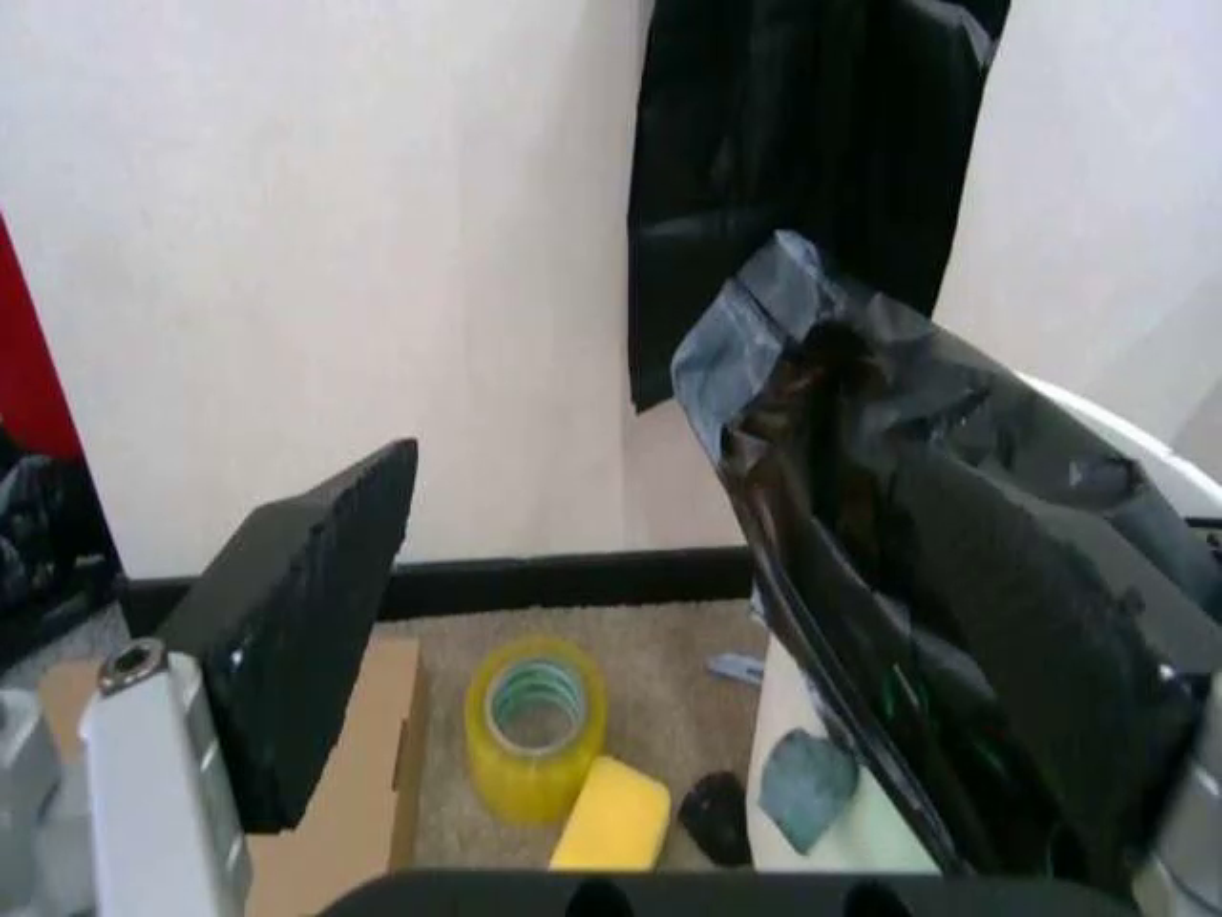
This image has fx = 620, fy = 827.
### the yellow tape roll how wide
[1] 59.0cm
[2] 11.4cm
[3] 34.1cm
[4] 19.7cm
[2]

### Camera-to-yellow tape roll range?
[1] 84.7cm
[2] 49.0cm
[2]

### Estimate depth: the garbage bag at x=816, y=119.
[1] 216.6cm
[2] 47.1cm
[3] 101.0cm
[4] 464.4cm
[2]

